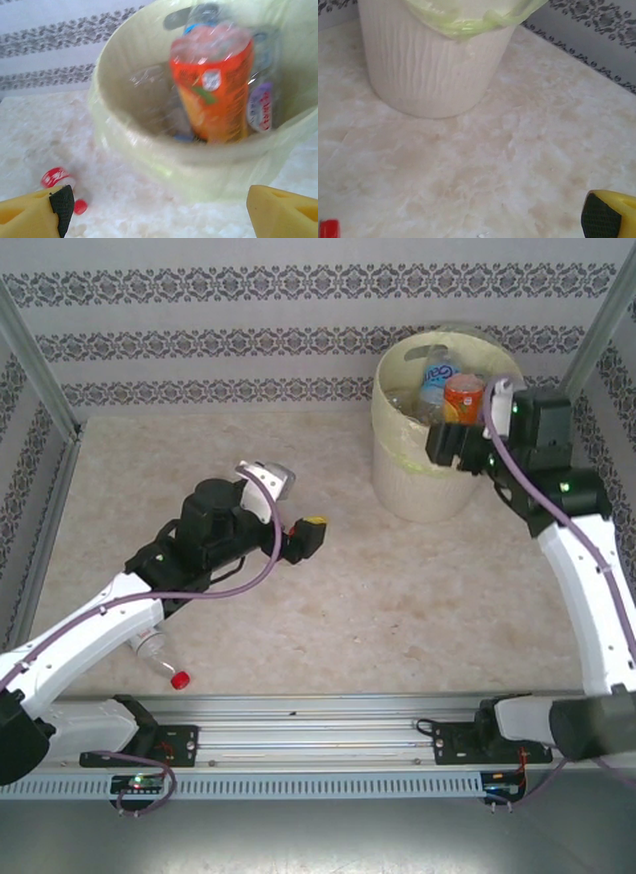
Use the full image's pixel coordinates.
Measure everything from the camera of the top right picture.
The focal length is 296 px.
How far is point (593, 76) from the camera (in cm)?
60.4
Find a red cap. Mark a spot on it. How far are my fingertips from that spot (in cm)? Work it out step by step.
Where the fingertips would meet: at (436, 202), depth ≈ 9.4 cm
Red cap: at (329, 234), depth ≈ 30.5 cm
Forward = object depth - fingertip depth = 30.5 - 9.4 = 21.1 cm
Right of the fingertips ≈ -11.0 cm
Down from the fingertips ≈ 11.2 cm
Total distance = sqrt(forward^2 + right^2 + down^2) = sqrt(21.1^2 + (-11.0)^2 + 11.2^2) = 26.3 cm
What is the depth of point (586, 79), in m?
0.59
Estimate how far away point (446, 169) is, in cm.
41.8
